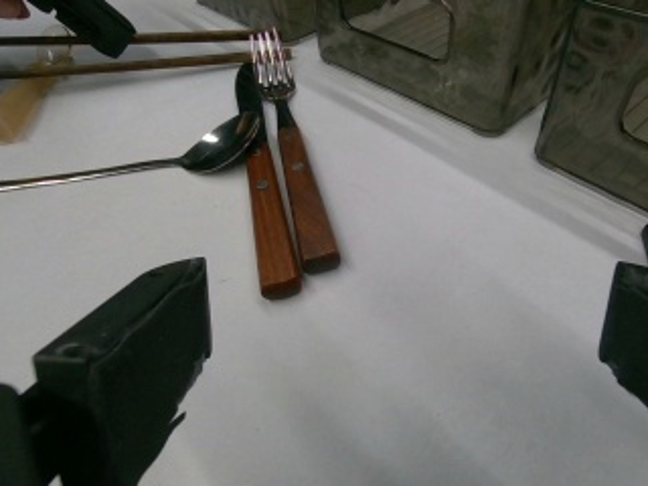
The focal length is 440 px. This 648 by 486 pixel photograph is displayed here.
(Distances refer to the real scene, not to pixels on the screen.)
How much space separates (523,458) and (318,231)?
110 millimetres

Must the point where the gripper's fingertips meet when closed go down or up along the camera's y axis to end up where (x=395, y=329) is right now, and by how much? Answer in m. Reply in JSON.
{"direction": "down", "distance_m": 0.025}

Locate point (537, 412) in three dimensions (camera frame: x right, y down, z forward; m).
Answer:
(0.068, 0.054, 0.135)

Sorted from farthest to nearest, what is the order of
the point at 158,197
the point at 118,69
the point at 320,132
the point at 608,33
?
the point at 118,69, the point at 320,132, the point at 158,197, the point at 608,33

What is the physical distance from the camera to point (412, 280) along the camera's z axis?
0.577 feet

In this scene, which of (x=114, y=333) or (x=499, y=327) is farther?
(x=499, y=327)

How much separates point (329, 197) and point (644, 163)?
0.451ft

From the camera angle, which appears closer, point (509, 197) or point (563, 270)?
point (563, 270)

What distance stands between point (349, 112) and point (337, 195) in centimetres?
7.3

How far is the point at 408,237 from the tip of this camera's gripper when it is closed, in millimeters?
83

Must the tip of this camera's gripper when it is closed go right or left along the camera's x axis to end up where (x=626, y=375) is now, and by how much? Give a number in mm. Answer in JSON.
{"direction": "right", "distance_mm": 40}

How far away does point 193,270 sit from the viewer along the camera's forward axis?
8.3 cm

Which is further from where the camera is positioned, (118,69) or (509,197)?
(118,69)

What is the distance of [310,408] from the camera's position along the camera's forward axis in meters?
0.147

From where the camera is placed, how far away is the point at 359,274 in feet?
0.596

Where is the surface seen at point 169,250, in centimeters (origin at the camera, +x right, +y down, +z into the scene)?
(-7.0, 0.3, 20.6)

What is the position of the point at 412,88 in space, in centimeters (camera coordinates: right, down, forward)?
(5.2, -9.1, 25.4)

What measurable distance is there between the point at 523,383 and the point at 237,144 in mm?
173

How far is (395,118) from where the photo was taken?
0.252 m

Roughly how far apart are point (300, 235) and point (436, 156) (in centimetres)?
8.9

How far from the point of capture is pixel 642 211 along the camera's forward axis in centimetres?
18.2

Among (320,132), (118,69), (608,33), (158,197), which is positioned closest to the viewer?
(608,33)

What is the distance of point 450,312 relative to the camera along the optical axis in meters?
0.163

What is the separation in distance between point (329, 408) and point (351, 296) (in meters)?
0.045

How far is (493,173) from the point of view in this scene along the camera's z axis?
8.33 inches

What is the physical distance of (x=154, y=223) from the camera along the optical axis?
0.219 metres

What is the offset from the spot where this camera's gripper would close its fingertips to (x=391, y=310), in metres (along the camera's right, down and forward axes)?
(0.008, 0.020, 0.057)
